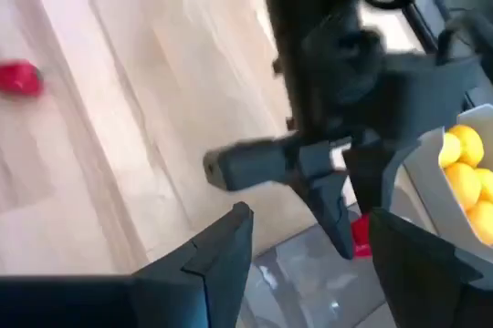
Q: How far left or right of the fingertips is the lemon seen at (487, 220)?
Options: 9.8 inches to the right | 9.8 inches to the left
A: 9.8 inches to the right
